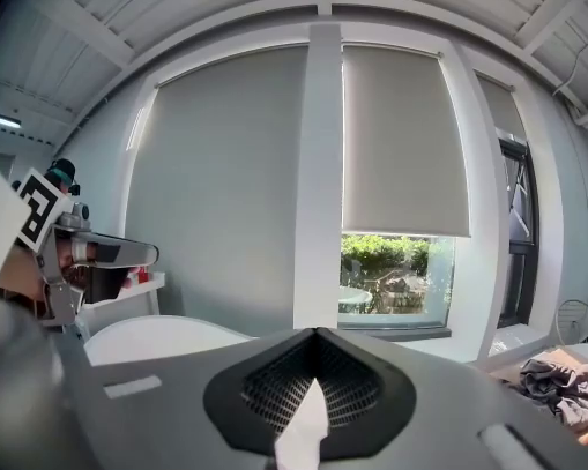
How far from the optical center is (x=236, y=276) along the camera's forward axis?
39.08 inches

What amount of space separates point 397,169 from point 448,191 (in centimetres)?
33.6

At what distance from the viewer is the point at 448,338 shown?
77.1 centimetres

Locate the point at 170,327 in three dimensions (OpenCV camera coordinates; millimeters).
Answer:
(-630, 446, 734)

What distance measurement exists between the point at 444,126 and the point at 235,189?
1.36 m

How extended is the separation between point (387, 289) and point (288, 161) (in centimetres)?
100.8

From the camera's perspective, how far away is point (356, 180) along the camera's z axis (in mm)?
876

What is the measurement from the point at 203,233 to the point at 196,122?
82.9cm

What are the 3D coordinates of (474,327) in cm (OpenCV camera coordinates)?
(99.4, 51.9, 59.8)

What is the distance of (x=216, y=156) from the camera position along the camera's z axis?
3.467 feet

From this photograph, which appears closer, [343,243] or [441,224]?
[441,224]

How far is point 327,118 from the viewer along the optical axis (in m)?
0.76

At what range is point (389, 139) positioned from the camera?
84.2 cm

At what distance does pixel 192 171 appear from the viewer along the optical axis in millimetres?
1092

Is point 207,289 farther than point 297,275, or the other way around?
point 207,289

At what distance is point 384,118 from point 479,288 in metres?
1.13

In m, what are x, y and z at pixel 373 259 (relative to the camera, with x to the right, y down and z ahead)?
(0.506, 0.154, 1.035)

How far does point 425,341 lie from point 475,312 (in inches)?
14.42

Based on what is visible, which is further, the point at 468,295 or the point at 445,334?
the point at 445,334

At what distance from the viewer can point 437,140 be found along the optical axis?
77.7 centimetres

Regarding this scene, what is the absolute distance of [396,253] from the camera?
100.3cm
